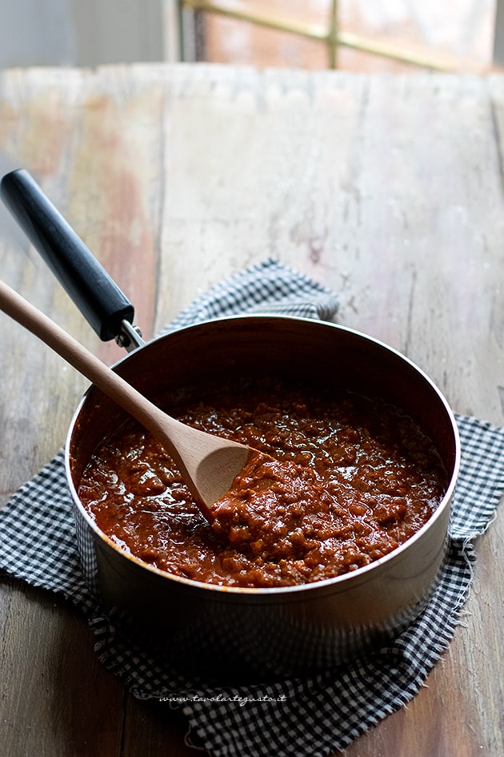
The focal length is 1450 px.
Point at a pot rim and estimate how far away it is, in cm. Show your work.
Position in the image: (273, 589)
Opposite edges: (71, 489), (458, 461)
Apparent span = sqrt((458 - 71)**2 + (489 - 461)**2) = 388 px
Real span ~ 20.0 cm
Depth = focal length * real span / apparent span = 1450 * 20.0 / 388 = 74.7 cm
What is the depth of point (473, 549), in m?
0.882
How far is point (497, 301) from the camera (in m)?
1.073
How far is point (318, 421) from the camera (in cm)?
91.6
